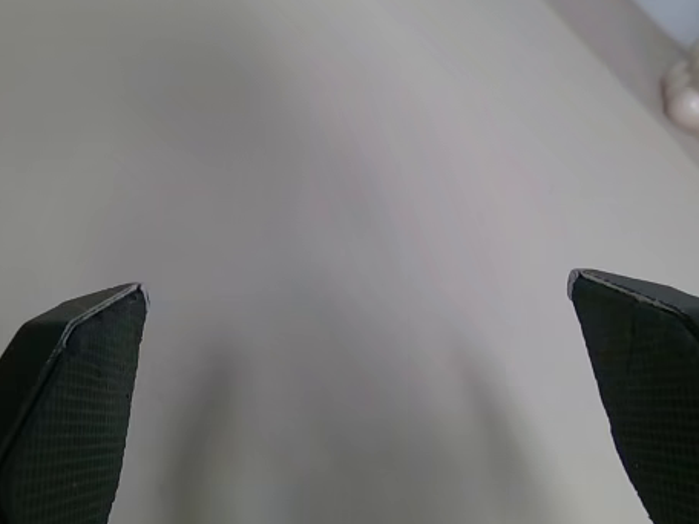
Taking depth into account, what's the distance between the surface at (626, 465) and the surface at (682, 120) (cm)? Around 45.2 centimeters, point to point.
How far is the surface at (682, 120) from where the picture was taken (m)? Maybe 0.467 meters.
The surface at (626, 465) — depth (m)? The depth is 0.090 meters.
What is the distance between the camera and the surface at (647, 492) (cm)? About 8.4 centimeters from the camera.
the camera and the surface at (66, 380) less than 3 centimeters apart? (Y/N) N.
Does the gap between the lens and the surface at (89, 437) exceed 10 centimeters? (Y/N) N.
